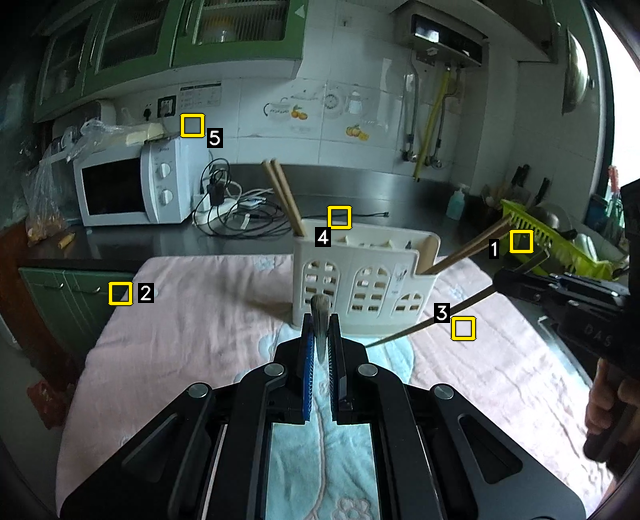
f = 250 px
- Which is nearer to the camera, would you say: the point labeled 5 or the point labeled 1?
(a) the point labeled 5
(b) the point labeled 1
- b
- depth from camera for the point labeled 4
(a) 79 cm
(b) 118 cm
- a
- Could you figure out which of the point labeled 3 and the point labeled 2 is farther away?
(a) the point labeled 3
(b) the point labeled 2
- b
